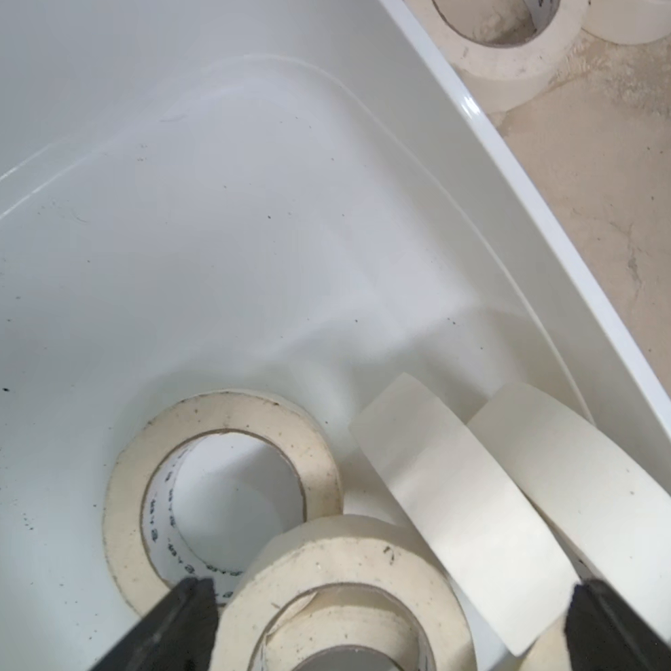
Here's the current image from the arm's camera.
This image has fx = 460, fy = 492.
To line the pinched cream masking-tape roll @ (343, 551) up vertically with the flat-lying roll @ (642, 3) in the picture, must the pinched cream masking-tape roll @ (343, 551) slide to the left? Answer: no
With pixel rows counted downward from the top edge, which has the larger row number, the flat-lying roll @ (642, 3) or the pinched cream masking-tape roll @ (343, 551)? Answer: the pinched cream masking-tape roll
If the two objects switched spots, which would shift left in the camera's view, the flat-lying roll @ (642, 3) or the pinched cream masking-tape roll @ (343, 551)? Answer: the flat-lying roll
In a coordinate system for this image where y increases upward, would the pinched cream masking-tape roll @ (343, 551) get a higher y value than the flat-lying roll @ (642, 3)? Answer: no
